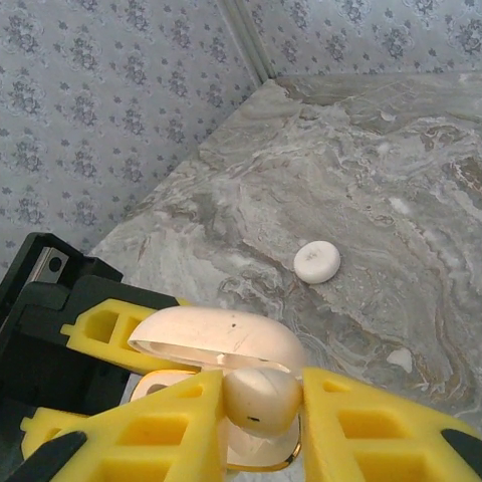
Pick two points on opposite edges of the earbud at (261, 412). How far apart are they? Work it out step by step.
Physical size ≈ 1.4 cm
Endpoints: (260, 436), (263, 369)
Apparent size = √((263 - 260)² + (436 - 369)²) = 67 px
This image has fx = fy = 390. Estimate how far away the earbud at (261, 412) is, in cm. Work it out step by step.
Distance = focal length × physical size / apparent size = 390 × 1.4 / 67 = 8.1 cm
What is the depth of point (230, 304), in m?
0.441
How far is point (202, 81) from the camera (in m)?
0.775
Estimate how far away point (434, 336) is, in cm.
32.0
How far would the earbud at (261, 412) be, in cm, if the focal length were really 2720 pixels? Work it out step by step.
Distance = focal length × physical size / apparent size = 2720 × 1.4 / 67 = 56.8 cm
